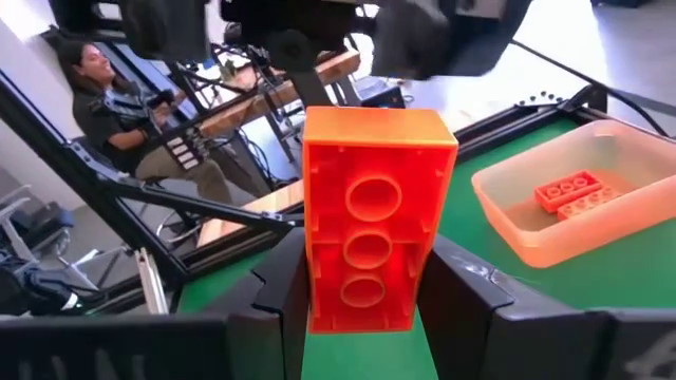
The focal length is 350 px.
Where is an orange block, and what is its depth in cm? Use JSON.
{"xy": [378, 152], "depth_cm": 7.5}
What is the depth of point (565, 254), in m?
0.368
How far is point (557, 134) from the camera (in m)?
0.546
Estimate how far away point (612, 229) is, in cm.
35.5
